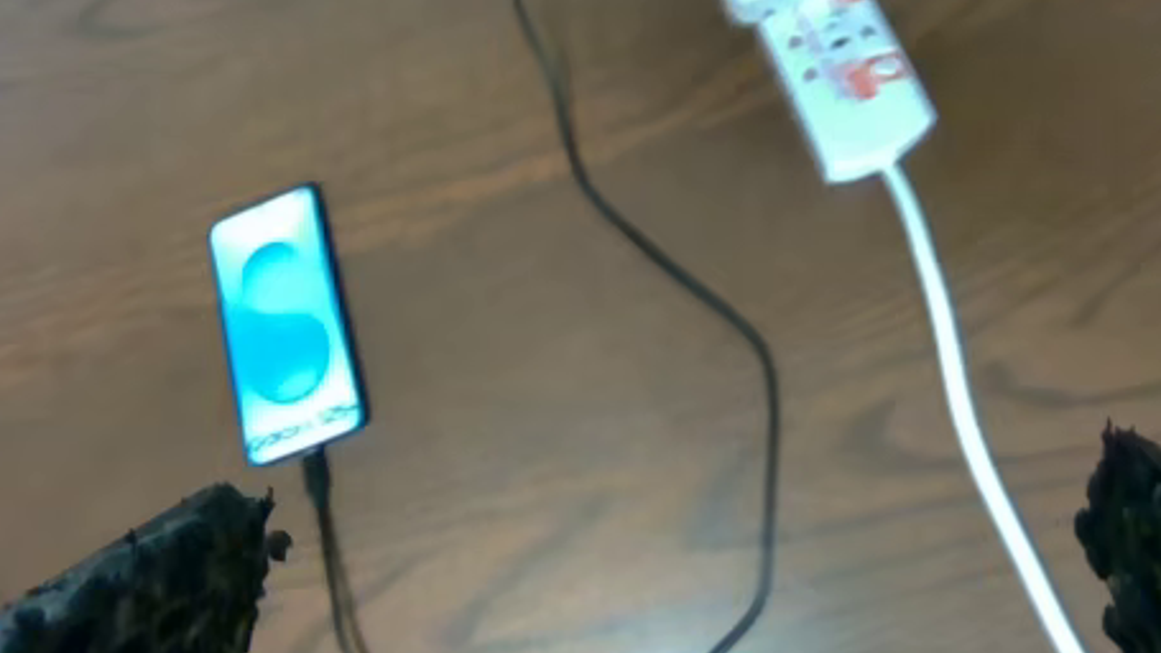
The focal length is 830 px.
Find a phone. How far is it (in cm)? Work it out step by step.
Location: (289, 345)
Endpoints: (225, 337), (343, 311)
Size in pixels = √((343 - 225)² + (337 - 311)²) = 121 px
Physical size ≈ 7.6 cm
Depth = focal length · physical size / size in pixels = 830 · 7.6 / 121 = 52.1 cm
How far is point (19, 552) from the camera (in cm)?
48.8
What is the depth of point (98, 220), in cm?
54.6
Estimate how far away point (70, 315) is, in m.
0.529
